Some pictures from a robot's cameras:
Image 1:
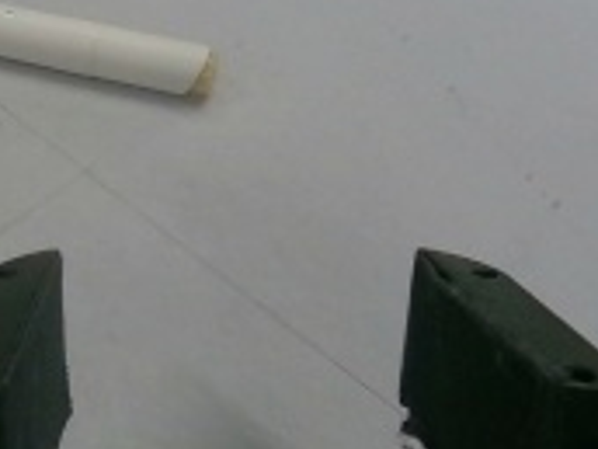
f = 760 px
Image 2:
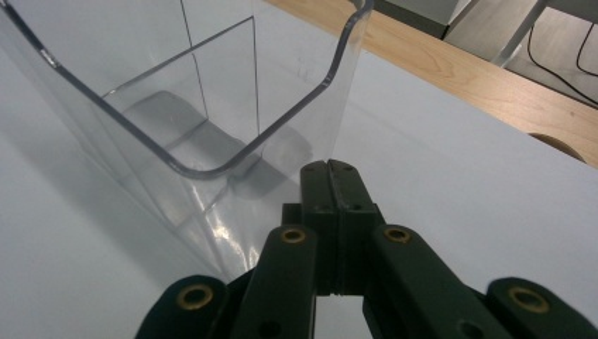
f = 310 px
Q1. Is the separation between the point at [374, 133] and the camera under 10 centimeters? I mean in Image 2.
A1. Nope.

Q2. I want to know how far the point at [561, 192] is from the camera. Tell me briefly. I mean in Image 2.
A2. Roughly 17.1 centimeters from the viewpoint.

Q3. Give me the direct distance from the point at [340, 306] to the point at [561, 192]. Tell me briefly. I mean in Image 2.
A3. Approximately 14.5 centimeters.

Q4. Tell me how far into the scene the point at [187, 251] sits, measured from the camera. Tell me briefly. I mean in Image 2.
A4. The camera is 13.5 centimeters from the point at [187, 251].

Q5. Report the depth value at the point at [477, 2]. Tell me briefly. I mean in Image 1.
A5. The depth is 23.6 centimeters.

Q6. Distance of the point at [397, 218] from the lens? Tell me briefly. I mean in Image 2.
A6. Approximately 15.3 centimeters.

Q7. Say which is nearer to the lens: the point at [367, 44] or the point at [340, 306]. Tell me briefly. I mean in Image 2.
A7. The point at [340, 306] is closer.

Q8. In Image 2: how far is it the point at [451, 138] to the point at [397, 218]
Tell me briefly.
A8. It's about 7.1 centimeters.

